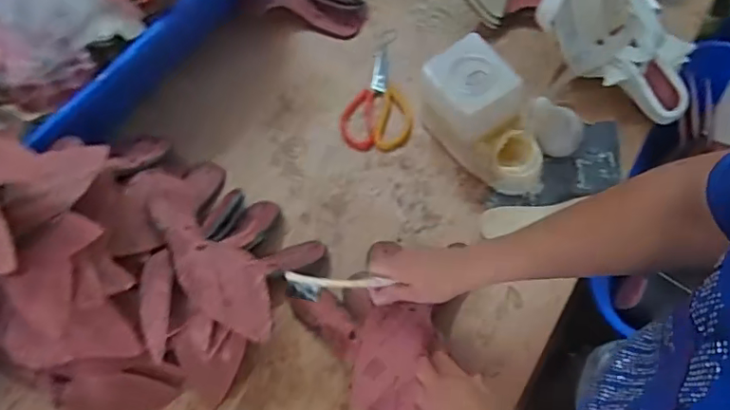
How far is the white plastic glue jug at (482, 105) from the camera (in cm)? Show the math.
Edge pixels: (424, 63), (540, 186)
Physical span ≈ 23.9 cm
Span in pixels = √((540 − 424)² + (186 − 63)²) = 169 px
Focal length ≈ 550 px
Depth = focal length × physical span / span in pixels = 550 × 23.9 / 169 = 77.8 cm
